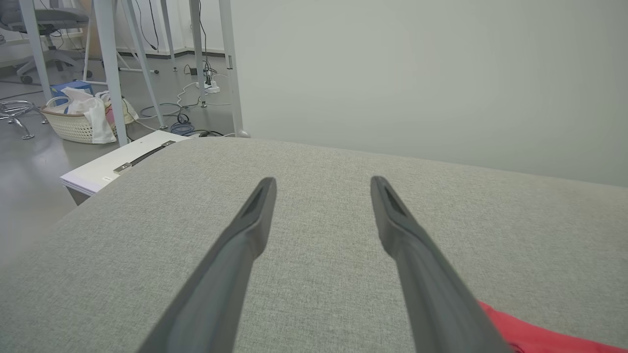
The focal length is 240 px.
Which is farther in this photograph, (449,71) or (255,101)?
(255,101)

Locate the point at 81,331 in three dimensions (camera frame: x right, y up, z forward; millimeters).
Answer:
(-179, -128, 173)

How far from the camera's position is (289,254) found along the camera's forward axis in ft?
0.777

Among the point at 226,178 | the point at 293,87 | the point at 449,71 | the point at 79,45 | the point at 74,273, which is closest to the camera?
the point at 74,273

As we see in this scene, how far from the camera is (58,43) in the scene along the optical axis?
2.072 meters

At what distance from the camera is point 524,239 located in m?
0.263

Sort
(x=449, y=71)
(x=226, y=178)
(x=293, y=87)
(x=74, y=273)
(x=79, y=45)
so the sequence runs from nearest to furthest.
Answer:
(x=74, y=273)
(x=226, y=178)
(x=449, y=71)
(x=293, y=87)
(x=79, y=45)

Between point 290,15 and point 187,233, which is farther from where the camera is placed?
point 290,15

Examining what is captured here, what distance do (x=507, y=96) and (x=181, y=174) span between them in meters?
0.687

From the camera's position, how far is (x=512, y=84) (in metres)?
0.517

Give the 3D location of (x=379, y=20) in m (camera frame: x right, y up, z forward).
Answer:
(0.142, 0.313, 0.504)

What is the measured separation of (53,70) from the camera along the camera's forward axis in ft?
6.593

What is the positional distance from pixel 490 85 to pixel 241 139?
55.8 cm

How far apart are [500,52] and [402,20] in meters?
0.218

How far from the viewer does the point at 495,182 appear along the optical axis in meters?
0.373

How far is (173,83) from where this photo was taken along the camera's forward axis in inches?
77.58

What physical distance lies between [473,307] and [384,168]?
33.6 cm

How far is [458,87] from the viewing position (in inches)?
21.44

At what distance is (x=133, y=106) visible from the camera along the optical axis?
1513 millimetres

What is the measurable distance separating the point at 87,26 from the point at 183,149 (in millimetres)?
2516

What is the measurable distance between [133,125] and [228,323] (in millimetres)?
1562

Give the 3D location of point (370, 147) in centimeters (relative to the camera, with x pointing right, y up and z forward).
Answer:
(16.3, 5.8, 67.5)

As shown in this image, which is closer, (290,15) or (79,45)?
(290,15)
